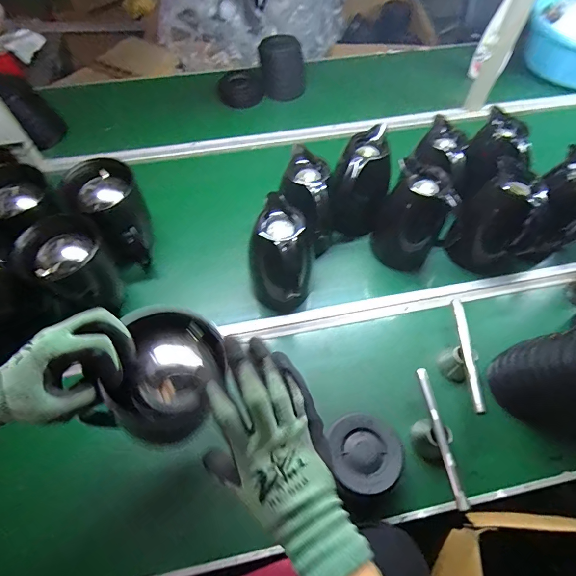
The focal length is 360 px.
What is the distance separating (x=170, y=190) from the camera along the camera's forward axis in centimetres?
90.4

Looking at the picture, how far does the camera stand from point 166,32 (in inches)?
60.53

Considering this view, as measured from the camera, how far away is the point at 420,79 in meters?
1.165

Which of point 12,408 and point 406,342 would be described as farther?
point 406,342

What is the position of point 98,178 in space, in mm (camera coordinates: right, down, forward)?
(-357, -206, 681)

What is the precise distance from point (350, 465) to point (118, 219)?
57.0 centimetres

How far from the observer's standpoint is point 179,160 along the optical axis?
94.9cm

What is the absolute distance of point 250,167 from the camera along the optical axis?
948mm

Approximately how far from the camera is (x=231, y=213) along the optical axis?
95.6 centimetres

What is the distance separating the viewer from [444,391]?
66.6 centimetres

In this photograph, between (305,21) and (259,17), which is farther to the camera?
(259,17)

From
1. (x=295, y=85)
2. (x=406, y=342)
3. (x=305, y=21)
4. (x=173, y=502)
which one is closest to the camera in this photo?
(x=173, y=502)

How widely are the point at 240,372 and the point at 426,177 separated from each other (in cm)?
54.1

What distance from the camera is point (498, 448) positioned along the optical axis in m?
0.606

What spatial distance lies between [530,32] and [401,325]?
1.083 metres

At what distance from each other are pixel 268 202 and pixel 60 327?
37.6 cm

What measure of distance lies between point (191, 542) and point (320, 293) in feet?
1.697

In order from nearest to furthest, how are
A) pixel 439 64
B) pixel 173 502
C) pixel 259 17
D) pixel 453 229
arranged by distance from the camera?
pixel 173 502, pixel 453 229, pixel 439 64, pixel 259 17

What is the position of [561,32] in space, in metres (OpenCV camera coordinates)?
(0.819, -0.767, 1.085)

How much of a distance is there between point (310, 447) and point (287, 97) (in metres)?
1.043

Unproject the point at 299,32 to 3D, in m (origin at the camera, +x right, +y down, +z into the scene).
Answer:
(0.041, -0.950, 1.346)

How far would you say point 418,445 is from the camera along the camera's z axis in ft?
1.945
